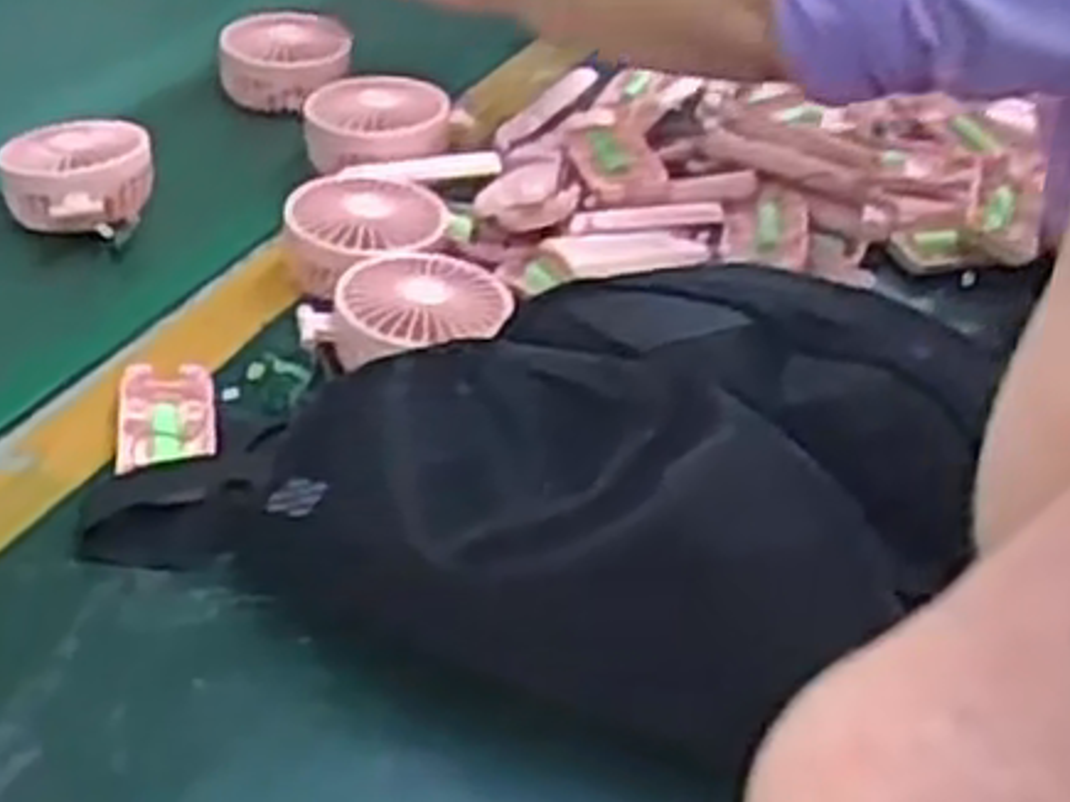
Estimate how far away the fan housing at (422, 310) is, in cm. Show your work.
Edges: (331, 336), (513, 294)
Physical span ≈ 9.5 cm
Span in the image = √((513 − 331)² + (336 − 294)²) = 187 px
Focal length ≈ 1650 px
Distance from the camera = focal length × physical span ÷ span in the image = 1650 × 9.5 ÷ 187 = 83.8 cm
